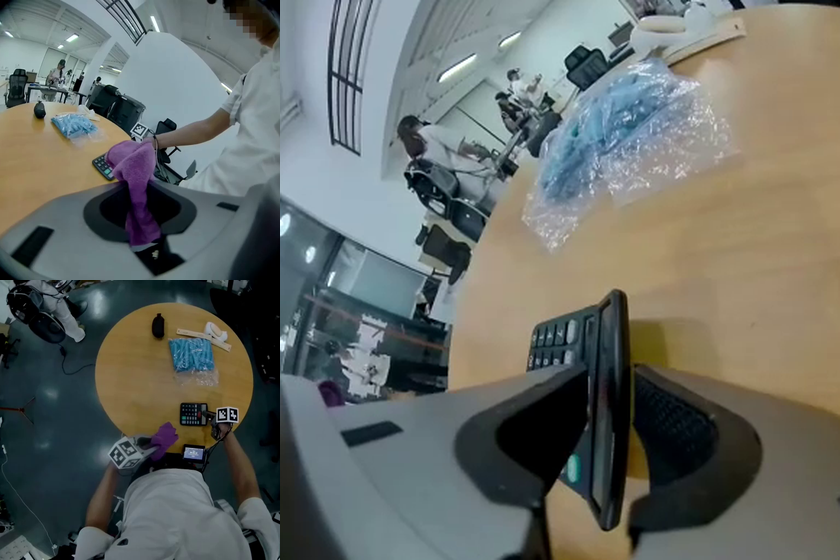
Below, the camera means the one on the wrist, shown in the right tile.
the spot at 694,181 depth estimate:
13.6 centimetres
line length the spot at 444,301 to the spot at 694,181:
387.2 centimetres
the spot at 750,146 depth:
10.1 centimetres
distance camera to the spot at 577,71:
185.3 centimetres
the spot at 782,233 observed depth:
7.7 centimetres
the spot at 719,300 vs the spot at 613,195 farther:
the spot at 613,195
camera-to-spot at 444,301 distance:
345.3 centimetres
